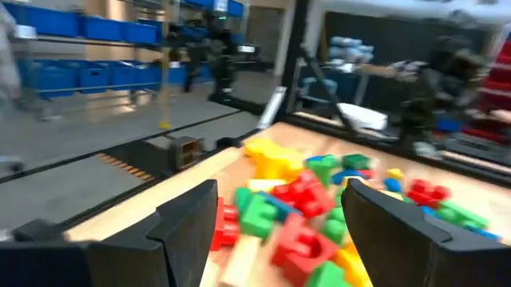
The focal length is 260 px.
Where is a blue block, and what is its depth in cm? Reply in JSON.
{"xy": [284, 208], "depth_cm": 35.0}
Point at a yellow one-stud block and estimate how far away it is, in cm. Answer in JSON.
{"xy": [258, 184], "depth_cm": 39.6}
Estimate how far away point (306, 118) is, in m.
0.840
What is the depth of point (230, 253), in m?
0.298
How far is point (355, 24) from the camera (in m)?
3.988
